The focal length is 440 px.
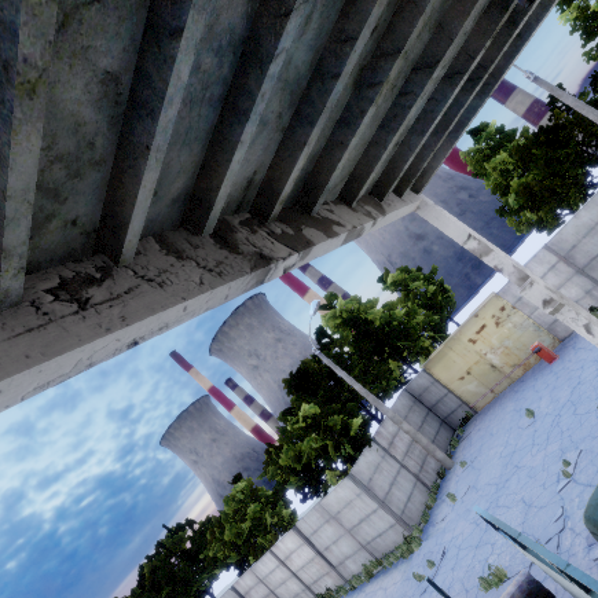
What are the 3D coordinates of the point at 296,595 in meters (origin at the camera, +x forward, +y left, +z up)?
(23.29, 0.17, -16.72)

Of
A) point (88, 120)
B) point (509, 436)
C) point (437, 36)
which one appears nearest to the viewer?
point (88, 120)

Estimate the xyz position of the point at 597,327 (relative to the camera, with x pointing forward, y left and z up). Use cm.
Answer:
(875, -571, -61)

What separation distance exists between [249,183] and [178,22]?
2.44 m

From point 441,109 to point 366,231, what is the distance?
220 centimetres

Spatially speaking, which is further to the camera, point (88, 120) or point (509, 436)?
point (509, 436)

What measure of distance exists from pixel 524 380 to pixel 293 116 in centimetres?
2143

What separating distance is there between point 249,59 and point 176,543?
133ft

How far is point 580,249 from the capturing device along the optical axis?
20214 mm

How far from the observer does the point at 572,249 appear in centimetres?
2034

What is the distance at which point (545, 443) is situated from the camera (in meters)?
15.1

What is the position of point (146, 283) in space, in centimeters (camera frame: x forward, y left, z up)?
(344, 121, 11)

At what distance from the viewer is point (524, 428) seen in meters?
17.4

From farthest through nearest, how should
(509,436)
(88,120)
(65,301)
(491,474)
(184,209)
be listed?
(509,436)
(491,474)
(184,209)
(65,301)
(88,120)

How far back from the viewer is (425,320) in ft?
115

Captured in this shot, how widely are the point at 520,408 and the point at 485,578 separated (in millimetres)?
9827

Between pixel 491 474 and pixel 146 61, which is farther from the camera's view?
pixel 491 474

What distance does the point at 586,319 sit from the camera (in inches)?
347

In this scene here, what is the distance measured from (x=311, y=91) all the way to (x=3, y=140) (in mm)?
3249

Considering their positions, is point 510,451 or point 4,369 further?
point 510,451

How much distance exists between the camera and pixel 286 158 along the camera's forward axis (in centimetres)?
495

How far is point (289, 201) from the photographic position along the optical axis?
19.8 feet

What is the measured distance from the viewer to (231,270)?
13.7 ft
